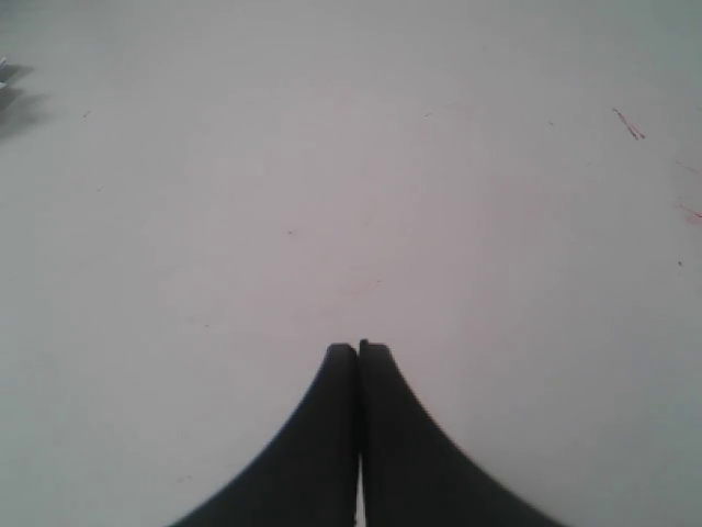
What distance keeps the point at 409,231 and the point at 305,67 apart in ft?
0.765

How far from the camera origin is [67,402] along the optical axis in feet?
0.889

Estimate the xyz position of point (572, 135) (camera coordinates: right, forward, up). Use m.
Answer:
(0.170, 0.413, 0.079)

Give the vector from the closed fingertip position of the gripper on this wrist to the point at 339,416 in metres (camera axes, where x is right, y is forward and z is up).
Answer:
(-0.003, -0.034, 0.004)

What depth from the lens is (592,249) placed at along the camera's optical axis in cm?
33.1

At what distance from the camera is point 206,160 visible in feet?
1.363

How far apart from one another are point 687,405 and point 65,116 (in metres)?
0.488

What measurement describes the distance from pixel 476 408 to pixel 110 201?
285 millimetres

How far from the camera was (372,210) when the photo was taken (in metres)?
0.368

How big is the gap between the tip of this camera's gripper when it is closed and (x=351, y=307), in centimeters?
18.9

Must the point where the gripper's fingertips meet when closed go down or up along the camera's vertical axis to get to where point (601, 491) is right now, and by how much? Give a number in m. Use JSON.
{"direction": "down", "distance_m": 0.074}

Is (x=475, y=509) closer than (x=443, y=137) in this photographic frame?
Yes

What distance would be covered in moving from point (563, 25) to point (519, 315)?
361mm

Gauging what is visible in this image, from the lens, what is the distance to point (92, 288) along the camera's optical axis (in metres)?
0.328

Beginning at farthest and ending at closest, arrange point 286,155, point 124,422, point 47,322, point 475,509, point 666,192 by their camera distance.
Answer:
1. point 286,155
2. point 666,192
3. point 47,322
4. point 124,422
5. point 475,509

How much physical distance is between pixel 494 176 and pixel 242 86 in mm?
243

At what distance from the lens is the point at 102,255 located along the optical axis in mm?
349

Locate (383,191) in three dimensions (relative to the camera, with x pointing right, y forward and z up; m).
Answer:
(0.024, 0.381, 0.034)

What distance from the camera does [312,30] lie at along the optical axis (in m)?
0.557

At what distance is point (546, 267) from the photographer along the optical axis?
1.060 feet

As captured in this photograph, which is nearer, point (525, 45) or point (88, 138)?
point (88, 138)

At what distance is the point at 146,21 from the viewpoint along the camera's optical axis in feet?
1.960

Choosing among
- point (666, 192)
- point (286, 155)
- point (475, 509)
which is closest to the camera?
point (475, 509)

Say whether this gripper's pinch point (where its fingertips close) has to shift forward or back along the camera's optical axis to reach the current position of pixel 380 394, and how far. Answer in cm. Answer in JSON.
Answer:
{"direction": "back", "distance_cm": 2.8}

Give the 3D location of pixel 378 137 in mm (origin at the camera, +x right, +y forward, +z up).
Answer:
(24, 426, 80)

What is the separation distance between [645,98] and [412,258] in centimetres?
25.6

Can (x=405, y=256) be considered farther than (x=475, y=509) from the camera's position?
Yes
